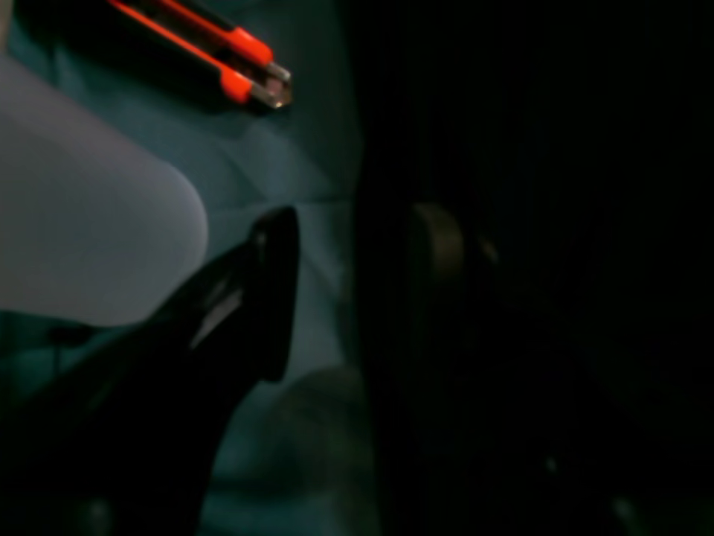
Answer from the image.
1. Measure the translucent white cup at (33, 208) to the spot at pixel (22, 325), straight line. Roughly is fine.
approx. 11 centimeters
2. Depth comparison between the table at (300, 164) and the translucent white cup at (33, 208): which is farther?
the table
3. Between the spot at pixel (5, 197) and the spot at pixel (288, 111), which is further from where the shot was taken?
the spot at pixel (288, 111)
4. I'd like the distance from the camera to the spot at pixel (15, 321). Roughly is fine.
approx. 19 centimeters
